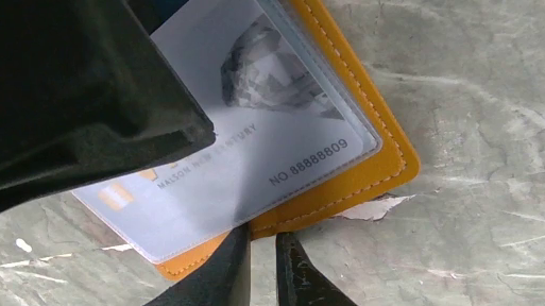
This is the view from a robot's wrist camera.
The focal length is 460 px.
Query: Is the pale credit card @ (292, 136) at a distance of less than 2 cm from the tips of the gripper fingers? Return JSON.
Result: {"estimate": false}
